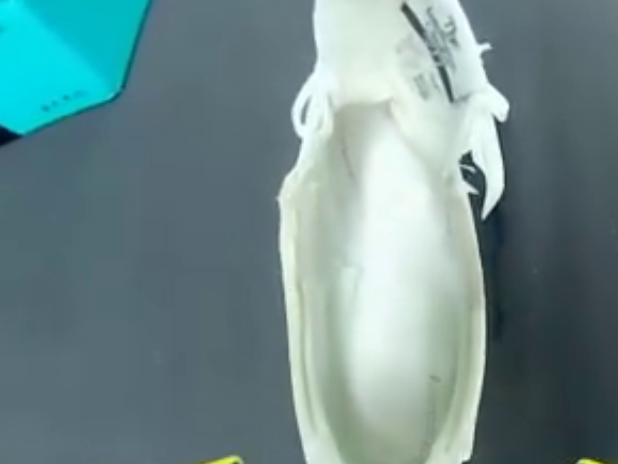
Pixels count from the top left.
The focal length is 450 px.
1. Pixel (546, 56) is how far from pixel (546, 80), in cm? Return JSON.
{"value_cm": 2.2}
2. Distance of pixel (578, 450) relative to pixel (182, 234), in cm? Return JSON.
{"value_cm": 28.1}
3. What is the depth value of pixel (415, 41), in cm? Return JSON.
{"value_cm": 13.4}
